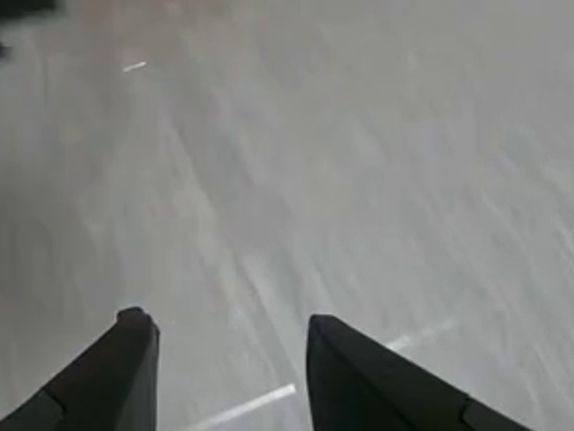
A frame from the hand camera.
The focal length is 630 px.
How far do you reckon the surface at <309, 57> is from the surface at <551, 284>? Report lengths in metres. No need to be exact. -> About 0.15 m
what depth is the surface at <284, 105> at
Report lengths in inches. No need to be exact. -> About 12 in
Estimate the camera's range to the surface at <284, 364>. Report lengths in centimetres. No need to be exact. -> About 25 cm
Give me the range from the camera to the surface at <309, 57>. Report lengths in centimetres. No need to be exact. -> About 32 cm
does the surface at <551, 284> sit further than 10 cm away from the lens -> Yes
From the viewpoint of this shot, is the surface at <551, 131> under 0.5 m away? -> Yes
